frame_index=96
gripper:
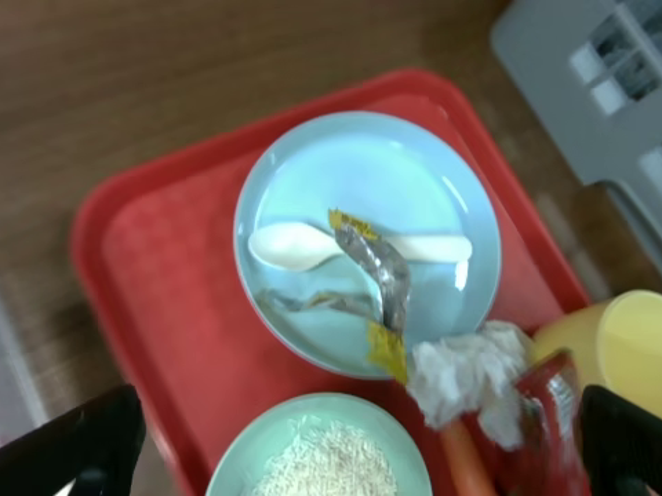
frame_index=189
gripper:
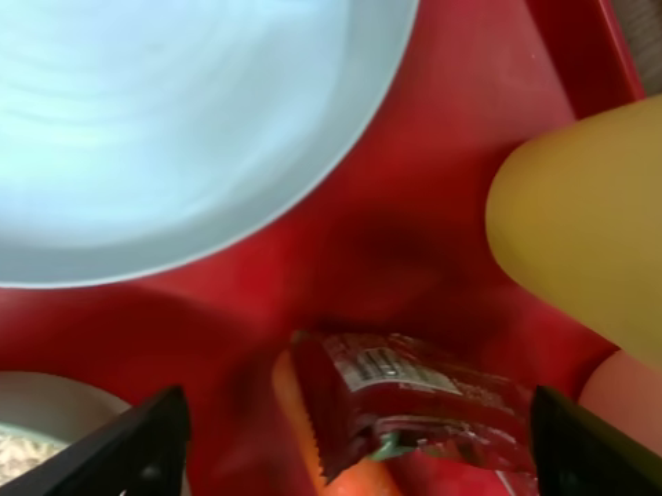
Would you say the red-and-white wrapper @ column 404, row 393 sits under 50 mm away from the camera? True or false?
false
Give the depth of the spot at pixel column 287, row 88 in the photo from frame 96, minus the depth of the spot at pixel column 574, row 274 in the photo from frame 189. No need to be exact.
249 mm
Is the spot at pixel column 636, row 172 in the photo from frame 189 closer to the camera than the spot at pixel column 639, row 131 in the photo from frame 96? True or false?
true
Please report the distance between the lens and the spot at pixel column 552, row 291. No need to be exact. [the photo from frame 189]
about 113 mm
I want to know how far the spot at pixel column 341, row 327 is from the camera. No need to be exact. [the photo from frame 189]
about 152 mm
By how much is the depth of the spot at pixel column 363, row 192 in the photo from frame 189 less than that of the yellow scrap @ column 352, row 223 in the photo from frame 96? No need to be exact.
150 mm
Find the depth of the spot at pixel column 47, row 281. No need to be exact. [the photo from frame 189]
about 118 mm
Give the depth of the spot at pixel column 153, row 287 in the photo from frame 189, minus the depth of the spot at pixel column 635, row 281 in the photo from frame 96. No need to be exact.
-214 mm
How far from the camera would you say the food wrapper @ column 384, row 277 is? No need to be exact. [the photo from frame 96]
about 273 mm
